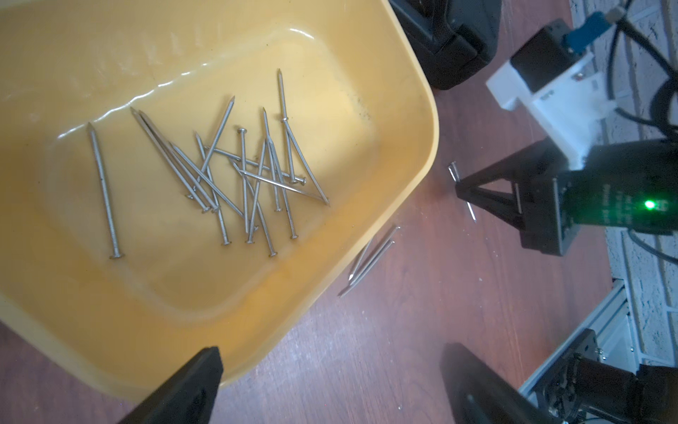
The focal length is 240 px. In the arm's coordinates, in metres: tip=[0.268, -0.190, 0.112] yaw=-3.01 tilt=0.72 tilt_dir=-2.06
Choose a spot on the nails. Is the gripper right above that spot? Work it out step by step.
Nails: pixel (244, 172)
Where the gripper would land: (275, 300)
Offset right in the picture ≈ -0.027 m
Offset up in the picture ≈ 0.088 m
Picture right, in the arm's axes = (cos(yaw), sin(yaw)) = (cos(-3.01), sin(-3.01)) = (-0.991, -0.131)
Picture up, in the arm's axes = (-sin(yaw), cos(yaw)) = (0.131, -0.991)
Move = offset right × picture right + offset up × picture up = -0.027 × (-0.991, -0.131) + 0.088 × (0.131, -0.991) = (0.038, -0.084) m
New position = tip + move = (0.268, -0.190) + (0.038, -0.084) = (0.306, -0.274) m
Distance to move = √(0.038² + (-0.084)²) = 0.092 m
Lined up (within 0.02 m)? 0.092 ≥ 0.02, so no
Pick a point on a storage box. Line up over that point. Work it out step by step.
Storage box: pixel (403, 110)
Where the gripper would land: (275, 300)
Offset right in the picture ≈ 0.093 m
Offset up in the picture ≈ 0.143 m
Picture right, in the arm's axes = (cos(yaw), sin(yaw)) = (cos(-3.01), sin(-3.01)) = (-0.991, -0.131)
Picture up, in the arm's axes = (-sin(yaw), cos(yaw)) = (0.131, -0.991)
Move = offset right × picture right + offset up × picture up = 0.093 × (-0.991, -0.131) + 0.143 × (0.131, -0.991) = (-0.073, -0.154) m
New position = tip + move = (0.268, -0.190) + (-0.073, -0.154) = (0.195, -0.344) m
Distance to move = √((-0.073)² + (-0.154)²) = 0.170 m
Already lined up (within 0.02 m)? 0.170 ≥ 0.02, so no
